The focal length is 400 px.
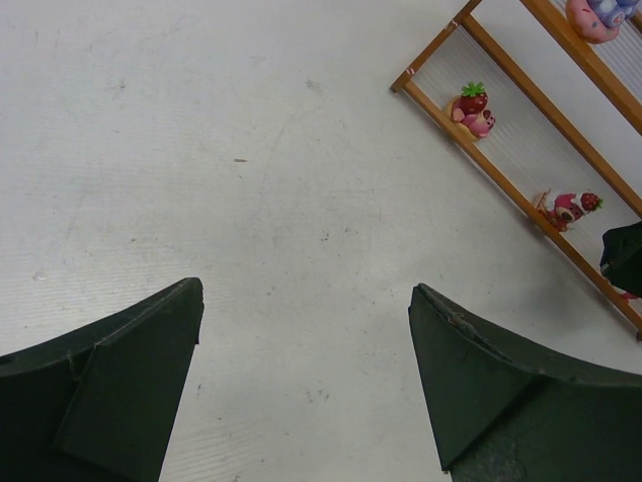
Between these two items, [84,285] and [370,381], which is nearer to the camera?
[84,285]

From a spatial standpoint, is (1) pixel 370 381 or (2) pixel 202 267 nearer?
(2) pixel 202 267

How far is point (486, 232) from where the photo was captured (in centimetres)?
48.1

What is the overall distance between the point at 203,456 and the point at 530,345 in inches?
11.87

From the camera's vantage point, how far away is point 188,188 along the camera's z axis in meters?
0.360

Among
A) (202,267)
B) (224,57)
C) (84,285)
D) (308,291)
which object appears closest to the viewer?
(84,285)

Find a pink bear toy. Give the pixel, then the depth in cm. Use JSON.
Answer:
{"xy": [563, 204], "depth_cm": 48.3}

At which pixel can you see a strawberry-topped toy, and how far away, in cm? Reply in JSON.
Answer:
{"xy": [472, 103], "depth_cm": 45.9}

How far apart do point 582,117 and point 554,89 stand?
2.48 inches

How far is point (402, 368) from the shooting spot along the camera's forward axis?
395mm

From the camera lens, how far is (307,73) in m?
0.440

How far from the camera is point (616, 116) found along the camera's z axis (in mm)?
632

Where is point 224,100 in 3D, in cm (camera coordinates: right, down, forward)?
(-9.6, -13.9, 39.5)

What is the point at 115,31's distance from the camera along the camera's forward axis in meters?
0.370

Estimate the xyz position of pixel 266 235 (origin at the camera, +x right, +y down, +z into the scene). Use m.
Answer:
(-0.051, -0.005, 0.376)

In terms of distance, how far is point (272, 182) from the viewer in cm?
39.2

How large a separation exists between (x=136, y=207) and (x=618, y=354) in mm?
603

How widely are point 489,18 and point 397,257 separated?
0.403 m

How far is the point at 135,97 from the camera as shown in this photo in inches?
14.23
